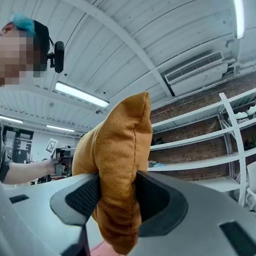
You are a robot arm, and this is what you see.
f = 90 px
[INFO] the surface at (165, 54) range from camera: 1.21 m
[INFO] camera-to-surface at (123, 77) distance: 1.67 m
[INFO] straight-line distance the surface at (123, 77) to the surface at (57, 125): 3.29 m
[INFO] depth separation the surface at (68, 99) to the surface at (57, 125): 1.14 m
